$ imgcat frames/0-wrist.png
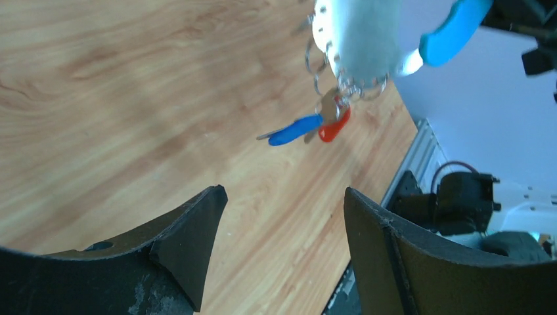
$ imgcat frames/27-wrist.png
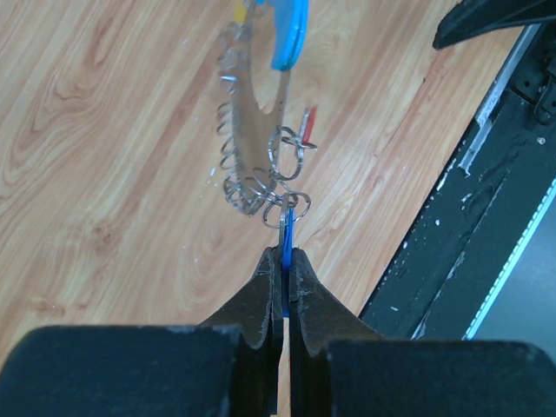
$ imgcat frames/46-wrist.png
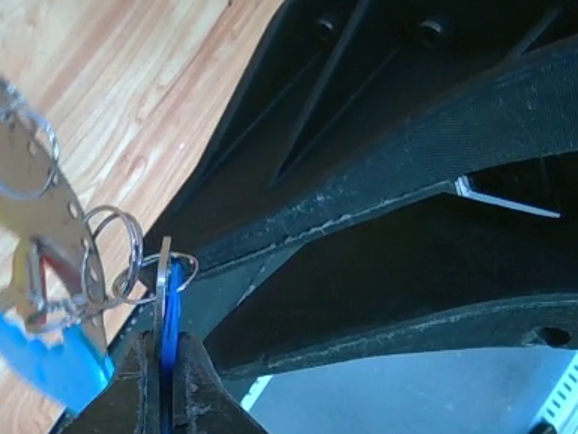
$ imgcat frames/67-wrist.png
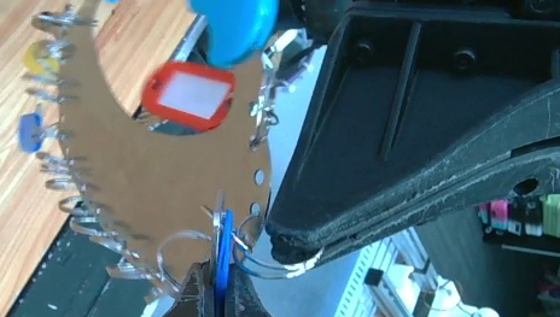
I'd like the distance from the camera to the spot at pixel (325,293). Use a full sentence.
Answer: The spot at pixel (325,293) has a depth from the camera of 74.7 centimeters.
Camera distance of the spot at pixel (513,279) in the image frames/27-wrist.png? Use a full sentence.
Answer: The camera's distance to the spot at pixel (513,279) in the image frames/27-wrist.png comes out to 41.9 centimeters.
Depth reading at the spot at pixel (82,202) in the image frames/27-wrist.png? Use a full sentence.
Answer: From the lens, the spot at pixel (82,202) in the image frames/27-wrist.png is about 36.8 centimeters away.
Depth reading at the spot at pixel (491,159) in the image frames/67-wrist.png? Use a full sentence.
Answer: The spot at pixel (491,159) in the image frames/67-wrist.png lies at roughly 14.8 centimeters from the camera.
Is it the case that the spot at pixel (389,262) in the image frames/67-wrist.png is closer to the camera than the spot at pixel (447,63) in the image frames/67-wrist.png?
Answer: No
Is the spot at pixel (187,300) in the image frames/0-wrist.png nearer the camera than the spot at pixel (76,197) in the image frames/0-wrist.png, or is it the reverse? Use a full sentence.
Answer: The nearer to the camera, of the spot at pixel (187,300) in the image frames/0-wrist.png and the spot at pixel (76,197) in the image frames/0-wrist.png, is the spot at pixel (187,300) in the image frames/0-wrist.png.
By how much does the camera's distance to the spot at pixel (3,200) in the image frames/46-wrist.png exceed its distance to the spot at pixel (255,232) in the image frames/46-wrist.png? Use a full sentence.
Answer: The front-to-back separation from the spot at pixel (255,232) in the image frames/46-wrist.png back to the spot at pixel (3,200) in the image frames/46-wrist.png is 3.0 centimeters.
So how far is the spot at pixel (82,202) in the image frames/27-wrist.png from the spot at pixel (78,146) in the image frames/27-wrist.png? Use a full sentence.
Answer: The estimated distance from the spot at pixel (78,146) in the image frames/27-wrist.png to the spot at pixel (82,202) in the image frames/27-wrist.png is 5.4 centimeters.
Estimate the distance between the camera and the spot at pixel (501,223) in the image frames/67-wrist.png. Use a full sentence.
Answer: The distance from the camera to the spot at pixel (501,223) in the image frames/67-wrist.png is 447.1 centimeters.
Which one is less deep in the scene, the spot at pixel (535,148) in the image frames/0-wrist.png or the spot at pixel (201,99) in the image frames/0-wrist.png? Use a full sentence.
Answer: From the camera's viewpoint, the closer of the spot at pixel (535,148) in the image frames/0-wrist.png and the spot at pixel (201,99) in the image frames/0-wrist.png is the spot at pixel (201,99) in the image frames/0-wrist.png.
